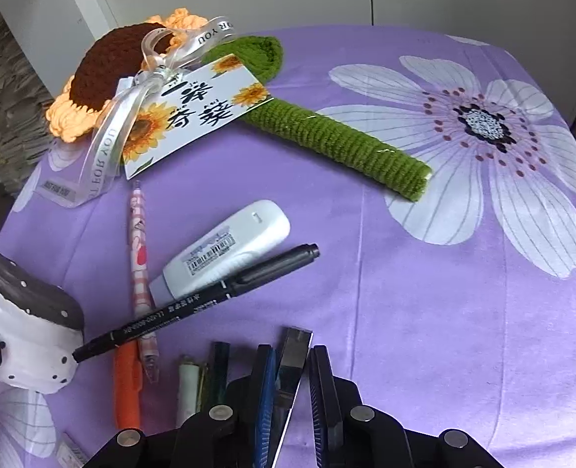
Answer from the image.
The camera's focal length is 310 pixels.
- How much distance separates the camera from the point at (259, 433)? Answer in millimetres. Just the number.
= 69
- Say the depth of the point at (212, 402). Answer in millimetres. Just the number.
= 115
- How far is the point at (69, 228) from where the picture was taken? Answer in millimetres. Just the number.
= 201
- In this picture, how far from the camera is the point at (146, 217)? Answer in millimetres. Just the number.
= 187
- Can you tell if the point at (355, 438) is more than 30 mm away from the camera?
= yes
